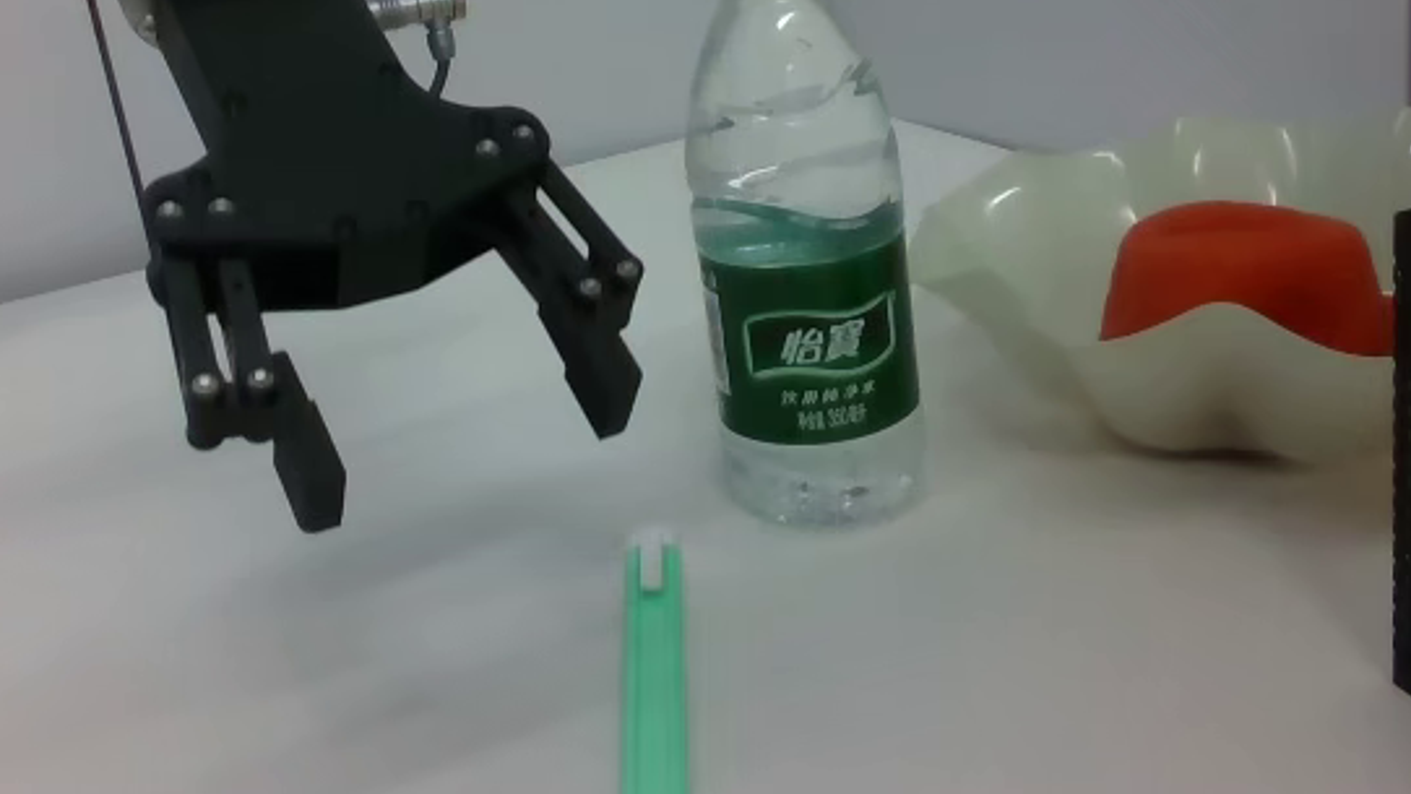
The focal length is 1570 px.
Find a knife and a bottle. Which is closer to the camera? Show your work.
Knife: at (659, 696), depth: about 37.2 cm
Bottle: at (810, 295), depth: about 42.8 cm
Comparison: 37.2 < 42.8
Answer: knife
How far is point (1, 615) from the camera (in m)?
0.474
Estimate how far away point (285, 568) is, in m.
0.477
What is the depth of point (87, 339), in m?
0.713
